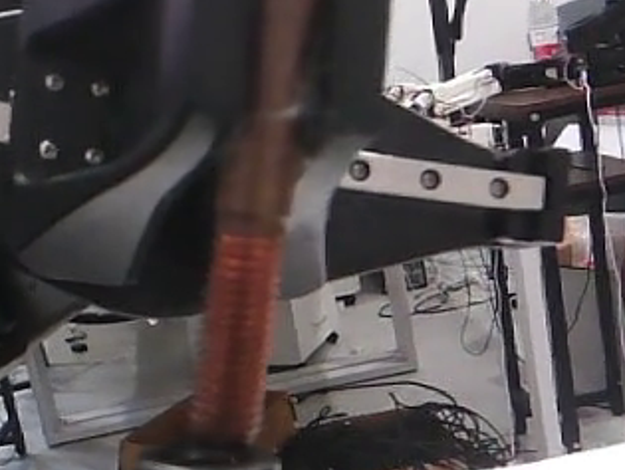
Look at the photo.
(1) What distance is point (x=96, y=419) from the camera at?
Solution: 2.918 m
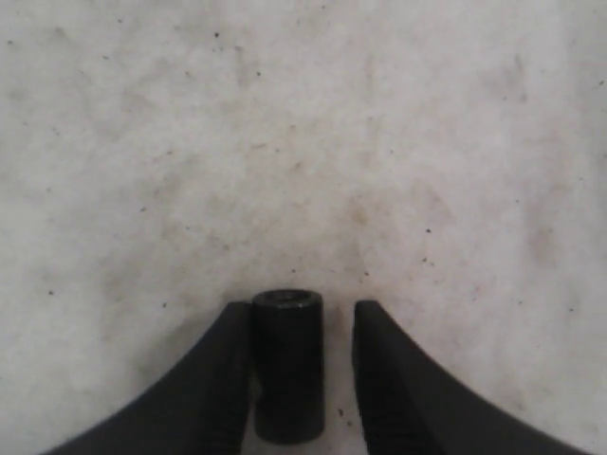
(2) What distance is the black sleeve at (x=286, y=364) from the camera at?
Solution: 0.109 m
